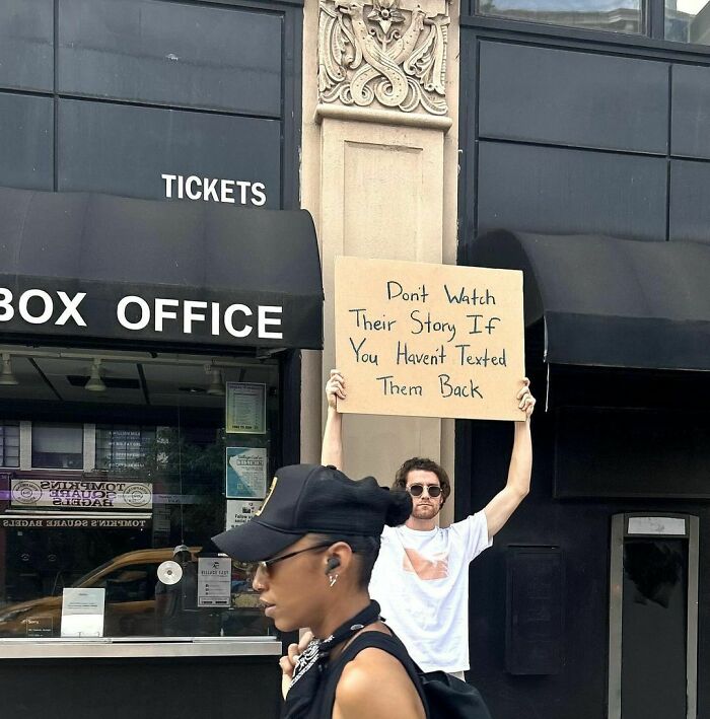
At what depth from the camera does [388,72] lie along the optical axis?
575cm

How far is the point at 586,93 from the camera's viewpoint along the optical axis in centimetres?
623

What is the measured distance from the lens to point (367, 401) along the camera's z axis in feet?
14.2

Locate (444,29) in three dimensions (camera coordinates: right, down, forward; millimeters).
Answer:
(599, -2199, 5844)

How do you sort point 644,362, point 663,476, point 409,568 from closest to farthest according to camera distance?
point 409,568 < point 644,362 < point 663,476

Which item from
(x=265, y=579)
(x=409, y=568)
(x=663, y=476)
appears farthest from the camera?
(x=663, y=476)

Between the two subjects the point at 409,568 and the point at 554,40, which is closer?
the point at 409,568

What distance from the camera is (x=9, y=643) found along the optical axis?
5.34 metres

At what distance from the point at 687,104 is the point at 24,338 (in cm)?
488

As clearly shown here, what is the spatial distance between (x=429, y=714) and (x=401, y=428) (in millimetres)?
3724

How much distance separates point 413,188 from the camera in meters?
5.79

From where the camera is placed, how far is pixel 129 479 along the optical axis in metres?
5.69

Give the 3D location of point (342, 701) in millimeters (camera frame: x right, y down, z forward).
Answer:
(-26, 700, 1795)

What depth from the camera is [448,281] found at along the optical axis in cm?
458

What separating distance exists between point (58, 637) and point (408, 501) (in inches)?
162

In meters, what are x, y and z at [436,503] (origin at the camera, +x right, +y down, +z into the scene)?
(0.40, 0.71, 4.29)

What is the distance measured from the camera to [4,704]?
5309 mm

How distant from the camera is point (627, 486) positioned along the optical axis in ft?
20.1

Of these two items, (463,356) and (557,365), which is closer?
(463,356)

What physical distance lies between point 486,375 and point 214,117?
2606 millimetres

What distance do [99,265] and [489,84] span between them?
3025mm

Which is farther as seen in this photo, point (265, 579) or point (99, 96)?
point (99, 96)

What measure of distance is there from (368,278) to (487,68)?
7.88ft
